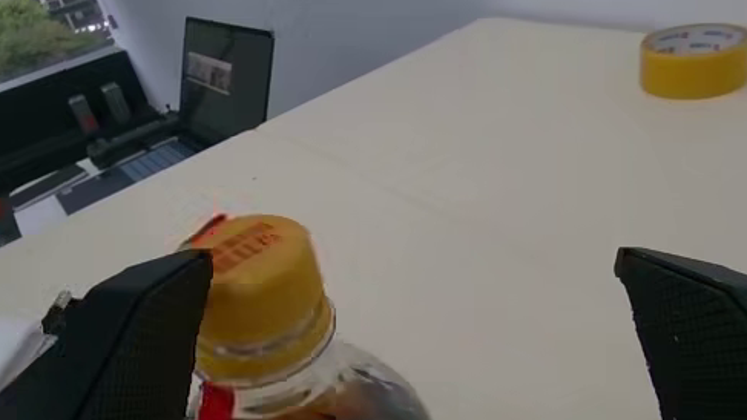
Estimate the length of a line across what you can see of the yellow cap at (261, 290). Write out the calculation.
Real span: about 3.0 cm
Endpoints: (256, 215), (267, 377)
Span in pixels = sqrt((267 - 256)^2 + (377 - 215)^2) = 162 px
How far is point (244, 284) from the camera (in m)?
0.100
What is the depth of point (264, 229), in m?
0.112
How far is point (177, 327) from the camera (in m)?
0.084
